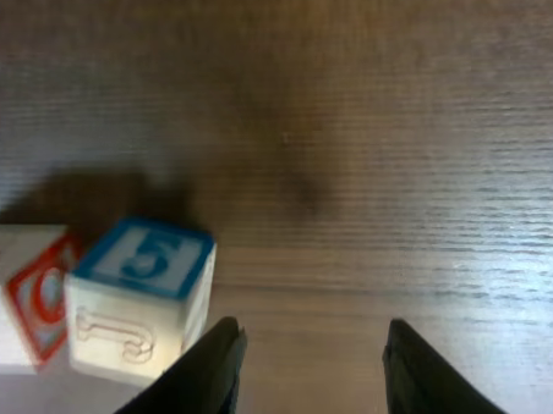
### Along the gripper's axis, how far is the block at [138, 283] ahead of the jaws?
~8 mm

